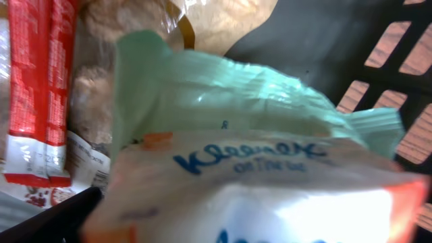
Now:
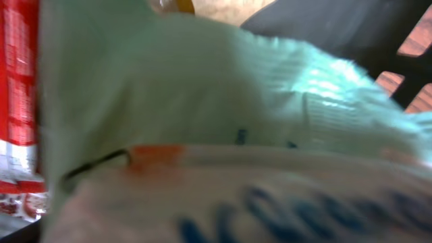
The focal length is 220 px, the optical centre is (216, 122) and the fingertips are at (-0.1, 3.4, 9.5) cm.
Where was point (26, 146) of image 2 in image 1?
[58, 146]
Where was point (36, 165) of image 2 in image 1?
[65, 163]
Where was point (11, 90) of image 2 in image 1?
[50, 101]
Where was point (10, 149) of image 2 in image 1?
[46, 149]
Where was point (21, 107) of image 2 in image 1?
[57, 114]
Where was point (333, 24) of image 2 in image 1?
[313, 41]
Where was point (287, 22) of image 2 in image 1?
[274, 40]
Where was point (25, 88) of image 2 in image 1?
[60, 99]
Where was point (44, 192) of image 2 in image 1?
[70, 186]
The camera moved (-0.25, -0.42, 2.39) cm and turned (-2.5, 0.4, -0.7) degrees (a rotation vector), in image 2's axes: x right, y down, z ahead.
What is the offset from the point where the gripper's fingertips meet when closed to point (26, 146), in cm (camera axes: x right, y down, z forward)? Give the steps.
Match in image 1: (58, 146)
Lens distortion: small
With the camera's turn undone = (58, 146) rotated by (2.5, -0.4, 0.7) degrees = (56, 134)
Shift in x = 56 - 26 = 30 px
Pixels from centre = 56 - 216 = -160 px
Depth = (focal length * move right - pixels from centre * move ahead) / shift = (220 * (-0.25) - (-160) * 2.39) / 30 = (-55 - (-382.4)) / 30 = 327.4 / 30 = 10.9 cm
Right of the camera ~ -9.6 cm
Down from the camera ~ 1.2 cm
Offset = (right, down, depth) - fingertips = (-9.6, 1.2, 10.9) - (-0.1, 3.4, 9.5) = (-9.5, -2.2, 1.4) cm
If I closed now, would that point be between the fingertips? no
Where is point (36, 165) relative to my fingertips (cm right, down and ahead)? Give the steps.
Match in image 1: (65, 163)
Lens distortion: small
With the camera's turn undone = (65, 163) rotated by (2.5, -0.4, 0.7) degrees = (63, 151)
Shift in x = 63 - 36 = 27 px
Pixels from centre = 63 - 216 = -153 px
Depth = (focal length * move right - pixels from centre * move ahead) / shift = (220 * (-0.25) - (-153) * 2.39) / 27 = (-55 - (-365.67)) / 27 = 310.67 / 27 = 11.5 cm
Right of the camera ~ -9.6 cm
Down from the camera ~ 2.3 cm
Offset = (right, down, depth) - fingertips = (-9.6, 2.3, 11.5) - (-0.1, 3.4, 9.5) = (-9.5, -1.1, 2.0) cm
If I closed now, would that point be between the fingertips? no
